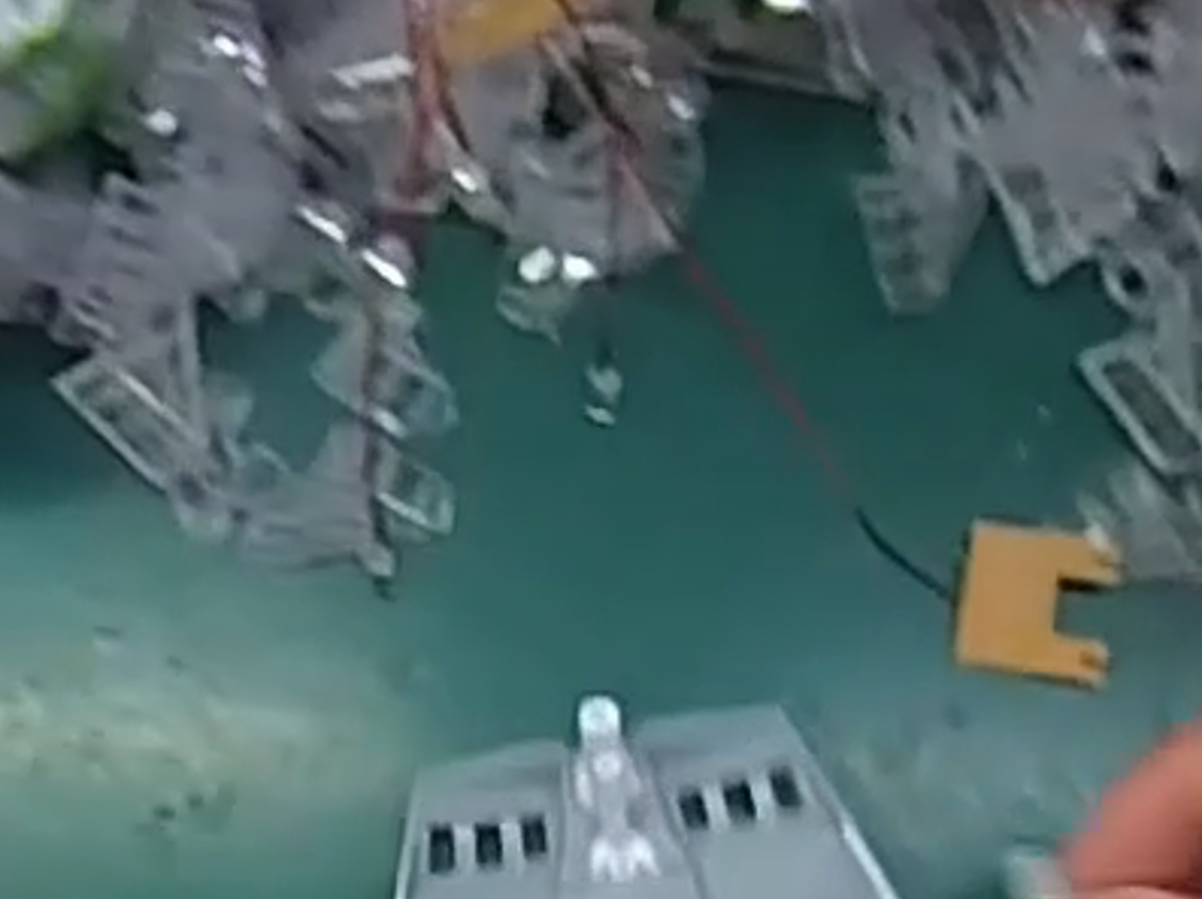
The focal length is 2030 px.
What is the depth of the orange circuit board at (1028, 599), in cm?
36.3
